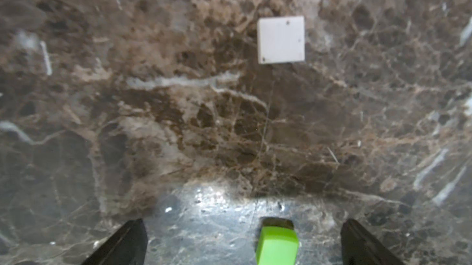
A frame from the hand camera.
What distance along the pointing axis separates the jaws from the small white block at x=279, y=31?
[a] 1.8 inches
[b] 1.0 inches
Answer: b
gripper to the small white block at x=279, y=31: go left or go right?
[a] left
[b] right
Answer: b
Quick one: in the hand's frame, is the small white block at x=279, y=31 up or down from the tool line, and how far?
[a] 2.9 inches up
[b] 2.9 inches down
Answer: a
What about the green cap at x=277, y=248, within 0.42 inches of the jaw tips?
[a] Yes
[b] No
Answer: b
